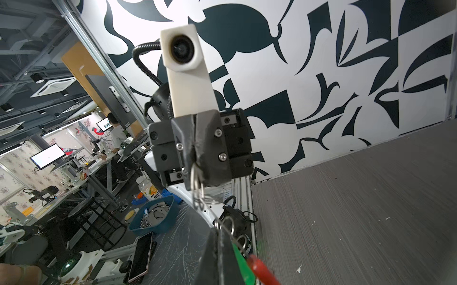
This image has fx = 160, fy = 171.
In the real world, how wide is the blue bin at (165, 225)?
Roughly 258 millimetres.

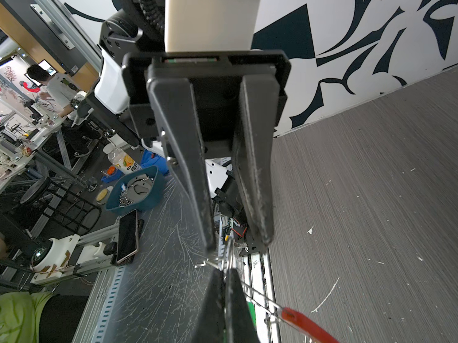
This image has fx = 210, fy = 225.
In the real world, how wide is the blue basket at (152, 199)?
Roughly 261 millimetres.

